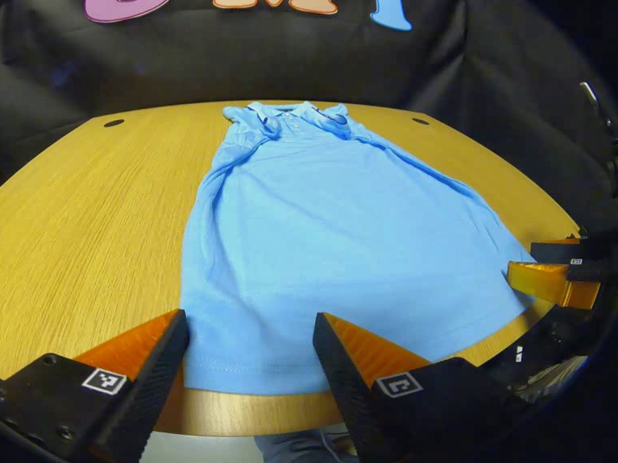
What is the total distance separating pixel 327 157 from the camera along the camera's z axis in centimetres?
33.3

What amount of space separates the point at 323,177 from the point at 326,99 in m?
0.527

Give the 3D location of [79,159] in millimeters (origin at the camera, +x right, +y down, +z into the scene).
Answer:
(-374, -134, 284)

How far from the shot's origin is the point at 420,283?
189 millimetres

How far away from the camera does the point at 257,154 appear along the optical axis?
12.66 inches

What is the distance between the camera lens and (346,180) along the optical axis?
290mm

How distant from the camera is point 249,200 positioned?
0.237 metres

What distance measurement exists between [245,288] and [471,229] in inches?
9.64

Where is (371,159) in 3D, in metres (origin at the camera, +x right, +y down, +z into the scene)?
(0.093, -0.114, 0.347)

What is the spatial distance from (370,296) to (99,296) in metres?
0.194

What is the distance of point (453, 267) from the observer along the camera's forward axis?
204mm

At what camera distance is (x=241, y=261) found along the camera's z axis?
0.599 feet

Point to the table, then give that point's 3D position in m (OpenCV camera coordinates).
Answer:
[77, 228], at (-0.222, 0.001, 0.176)

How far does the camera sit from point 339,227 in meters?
0.227

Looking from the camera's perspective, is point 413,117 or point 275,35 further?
point 413,117

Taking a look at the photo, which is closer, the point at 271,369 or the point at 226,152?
the point at 271,369

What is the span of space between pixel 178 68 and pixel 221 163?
47.8cm

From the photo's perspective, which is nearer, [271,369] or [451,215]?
[271,369]
